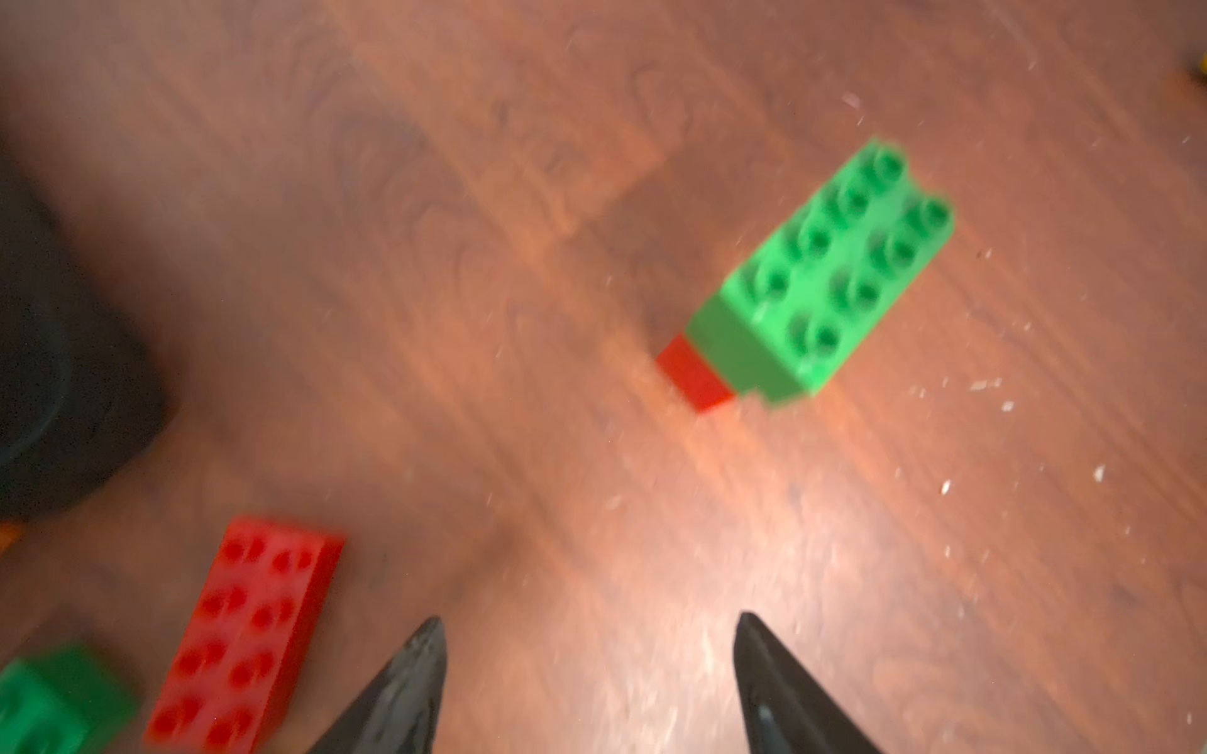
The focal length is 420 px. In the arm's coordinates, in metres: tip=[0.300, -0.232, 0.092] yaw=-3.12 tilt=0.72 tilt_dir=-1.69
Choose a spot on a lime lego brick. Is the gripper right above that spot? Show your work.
Lime lego brick: at (802, 302)
Going straight down, the gripper lands at: (571, 570)
Gap right in the image ≈ 0.046 m
Gap up in the image ≈ 0.068 m
Image right, in the arm's axes = (cos(yaw), sin(yaw)) = (cos(-3.12), sin(-3.12)) = (-1.000, -0.022)
Image up, in the arm's axes = (-sin(yaw), cos(yaw)) = (0.022, -1.000)
Move = gap right × image right + gap up × image up = 0.046 × (-1.000, -0.022) + 0.068 × (0.022, -1.000) = (-0.045, -0.069) m
Target = tip + move = (0.300, -0.232) + (-0.045, -0.069) = (0.255, -0.301) m
Distance to move = √((-0.045)² + (-0.069)²) = 0.082 m
Lined up (within 0.02 m)? 0.082 ≥ 0.02, so no
